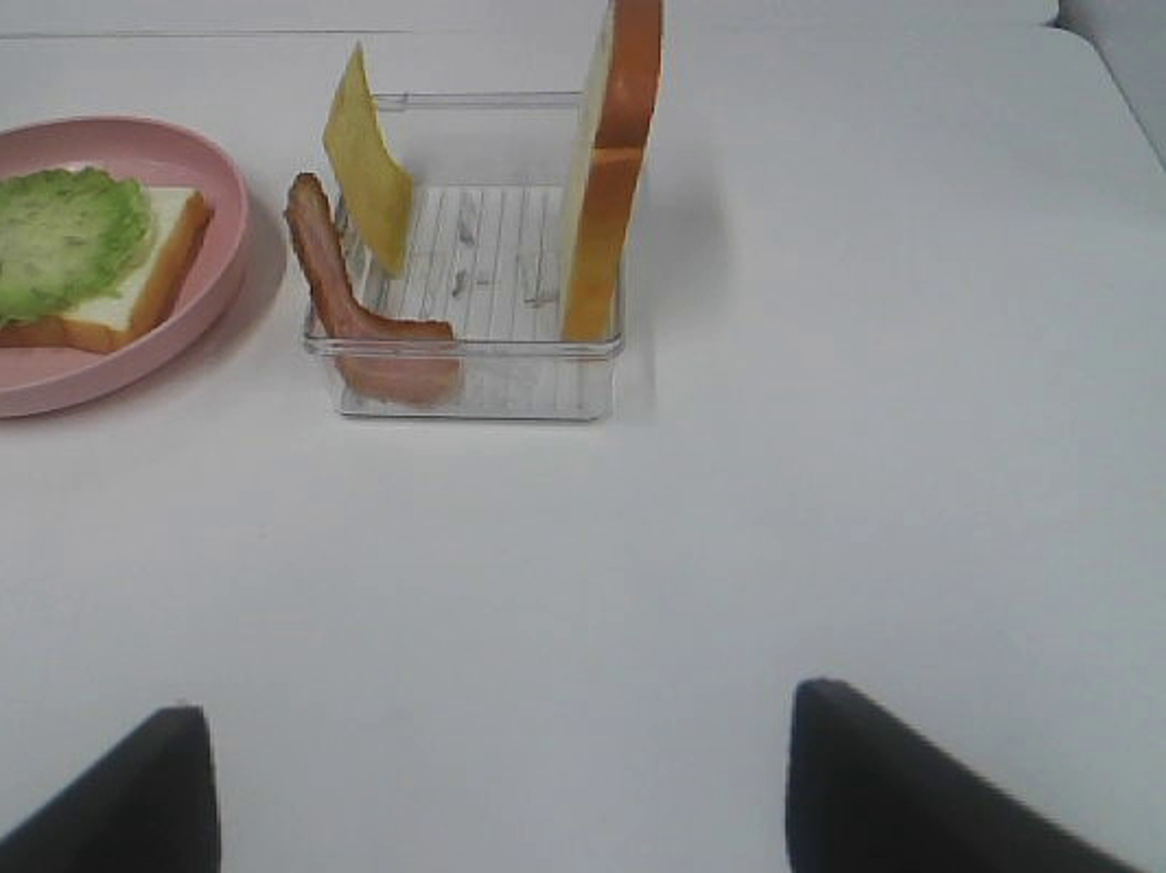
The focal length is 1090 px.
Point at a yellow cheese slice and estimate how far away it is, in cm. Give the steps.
Pixel: (375, 184)
Endpoints: (339, 87), (404, 259)
Apparent size = √((404 - 339)² + (259 - 87)²) = 184 px
Real size ≈ 8.8 cm
Depth = focal length · real size / apparent size = 1090 · 8.8 / 184 = 52.1 cm
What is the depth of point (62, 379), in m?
0.466
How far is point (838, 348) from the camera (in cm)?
49.3
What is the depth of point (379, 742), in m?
0.381
